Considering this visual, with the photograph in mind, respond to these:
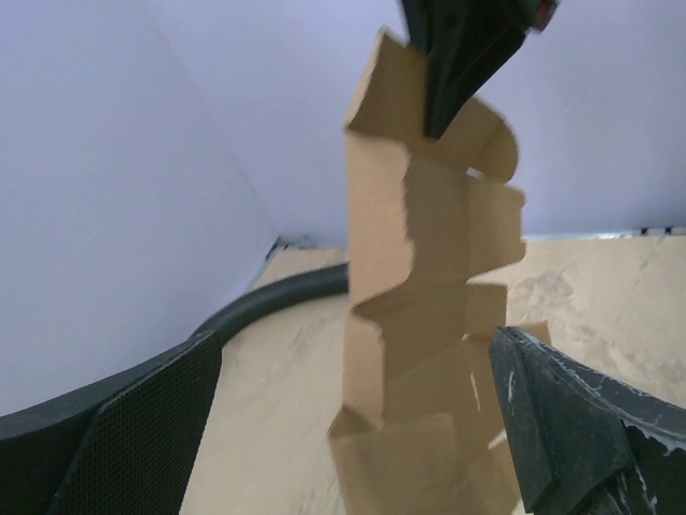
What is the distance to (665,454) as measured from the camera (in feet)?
0.19

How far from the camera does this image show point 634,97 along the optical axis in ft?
1.75

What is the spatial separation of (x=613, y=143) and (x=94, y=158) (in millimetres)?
703

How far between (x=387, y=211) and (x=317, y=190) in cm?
65.9

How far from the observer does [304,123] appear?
767 millimetres

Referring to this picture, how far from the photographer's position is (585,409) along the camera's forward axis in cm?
8.0

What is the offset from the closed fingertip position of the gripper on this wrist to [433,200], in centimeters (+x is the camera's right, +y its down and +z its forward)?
(5.3, -6.3, 14.8)

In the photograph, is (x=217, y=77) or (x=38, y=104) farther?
(x=217, y=77)

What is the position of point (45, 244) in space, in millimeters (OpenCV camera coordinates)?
(-370, -16, 609)

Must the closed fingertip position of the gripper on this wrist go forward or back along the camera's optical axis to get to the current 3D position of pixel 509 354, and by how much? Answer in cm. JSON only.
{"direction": "back", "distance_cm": 2.0}

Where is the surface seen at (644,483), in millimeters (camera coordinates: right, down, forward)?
(44, 33, 62)

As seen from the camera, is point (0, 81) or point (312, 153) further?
point (312, 153)

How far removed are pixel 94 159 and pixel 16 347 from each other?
259 mm

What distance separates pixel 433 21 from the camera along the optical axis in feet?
0.74

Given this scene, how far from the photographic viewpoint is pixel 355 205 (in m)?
0.22

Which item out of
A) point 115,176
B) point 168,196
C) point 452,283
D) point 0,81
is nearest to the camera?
point 452,283

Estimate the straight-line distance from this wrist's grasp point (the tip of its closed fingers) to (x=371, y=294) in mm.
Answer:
67

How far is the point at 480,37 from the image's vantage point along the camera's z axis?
0.795 ft

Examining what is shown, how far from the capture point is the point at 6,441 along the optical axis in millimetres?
68

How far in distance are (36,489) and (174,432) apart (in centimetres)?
4.6

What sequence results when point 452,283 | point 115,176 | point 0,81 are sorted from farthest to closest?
point 115,176 > point 0,81 > point 452,283

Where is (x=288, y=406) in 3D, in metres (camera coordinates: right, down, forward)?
(-0.068, 0.192, 0.601)

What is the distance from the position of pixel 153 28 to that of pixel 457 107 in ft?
2.14

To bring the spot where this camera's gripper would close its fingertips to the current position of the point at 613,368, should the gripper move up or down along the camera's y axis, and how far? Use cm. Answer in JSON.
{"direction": "down", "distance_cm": 9.3}

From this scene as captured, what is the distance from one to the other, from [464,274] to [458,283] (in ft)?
0.06

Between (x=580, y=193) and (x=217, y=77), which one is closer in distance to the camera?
(x=580, y=193)

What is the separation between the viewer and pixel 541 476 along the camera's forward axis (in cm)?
10.1
